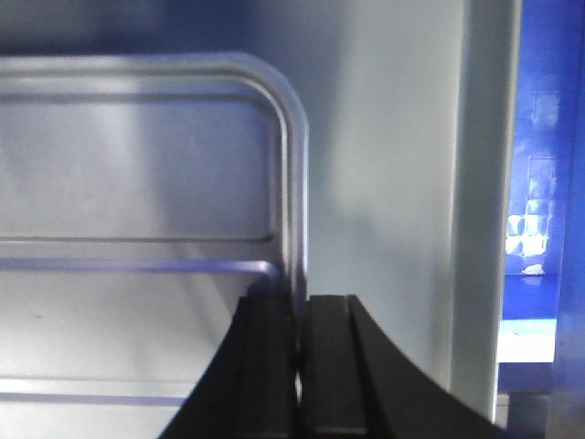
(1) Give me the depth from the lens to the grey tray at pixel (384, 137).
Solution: ~0.156 metres
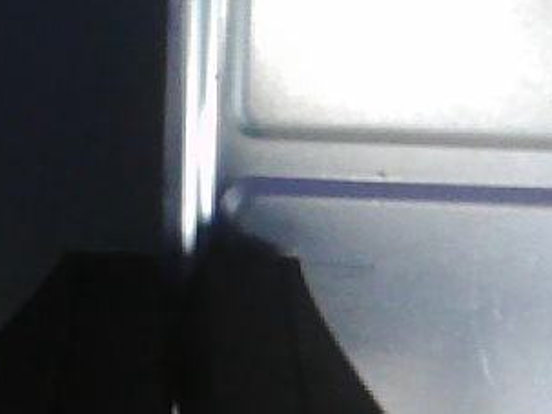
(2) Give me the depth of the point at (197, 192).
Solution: ~0.113 metres
